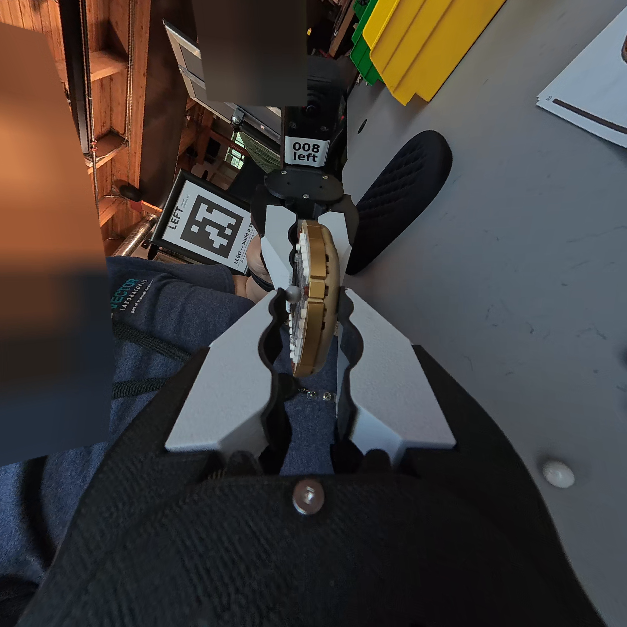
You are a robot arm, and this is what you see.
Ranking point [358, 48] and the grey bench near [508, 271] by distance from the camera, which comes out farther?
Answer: I think point [358, 48].
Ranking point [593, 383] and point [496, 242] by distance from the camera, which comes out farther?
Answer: I think point [496, 242].
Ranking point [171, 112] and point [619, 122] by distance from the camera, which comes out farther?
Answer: I think point [171, 112].
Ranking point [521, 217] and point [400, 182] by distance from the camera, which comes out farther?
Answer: I think point [400, 182].
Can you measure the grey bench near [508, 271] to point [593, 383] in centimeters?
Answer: Straight line: 7.9 centimeters.
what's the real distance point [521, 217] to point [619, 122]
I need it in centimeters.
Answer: I get 5.8 centimeters.
